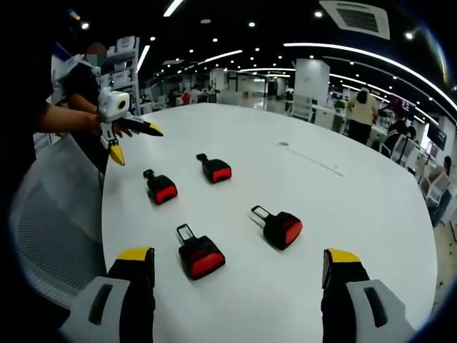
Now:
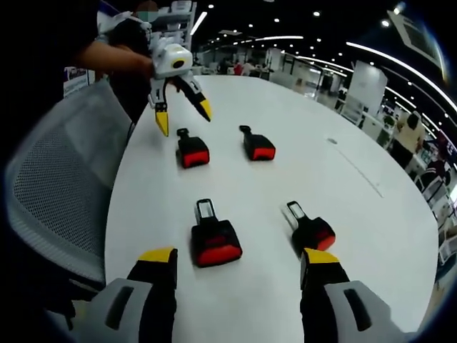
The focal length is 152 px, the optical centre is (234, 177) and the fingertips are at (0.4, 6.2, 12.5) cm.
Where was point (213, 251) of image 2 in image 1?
[199, 262]
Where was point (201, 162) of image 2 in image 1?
[171, 196]
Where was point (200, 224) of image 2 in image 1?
[184, 245]
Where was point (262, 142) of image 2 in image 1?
[218, 165]
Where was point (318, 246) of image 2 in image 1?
[286, 235]
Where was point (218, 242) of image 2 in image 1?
[201, 254]
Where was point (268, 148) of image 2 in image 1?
[225, 169]
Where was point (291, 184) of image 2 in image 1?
[252, 192]
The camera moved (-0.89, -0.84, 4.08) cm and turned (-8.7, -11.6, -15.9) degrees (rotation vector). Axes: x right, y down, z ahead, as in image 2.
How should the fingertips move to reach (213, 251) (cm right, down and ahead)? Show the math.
In image 1: (199, 262)
Lens distortion: too large to triangulate
Depth ≈ 14.4 cm
Right of the camera ≈ -2.2 cm
Down from the camera ≈ 7.7 cm
From the fingertips = (right, down, depth) - fingertips = (-2.2, 7.7, 14.4) - (0.4, 6.2, 12.5) = (-2.6, 1.5, 1.9) cm
Would closing now pinch that exact spot? no
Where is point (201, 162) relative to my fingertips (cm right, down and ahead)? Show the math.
In image 1: (171, 196)
Lens distortion: small
Without the rotation = (171, 196) rotated by (8.7, 11.6, 15.9) degrees = (205, 160)
Shift in x = 205 - 201 = 4 px, too small to triangulate
Depth ≈ 26.7 cm
Right of the camera = (x - centre x) * depth / focal length = (201 - 234) * 26.7 / 152 = -5.8 cm
Down from the camera = (y - centre y) * depth / focal length = (162 - 177) * 26.7 / 152 = -2.6 cm
From the fingertips = (right, down, depth) - fingertips = (-5.8, -2.6, 26.7) - (0.4, 6.2, 12.5) = (-6.2, -8.8, 14.2) cm
Would closing now pinch that exact spot? no
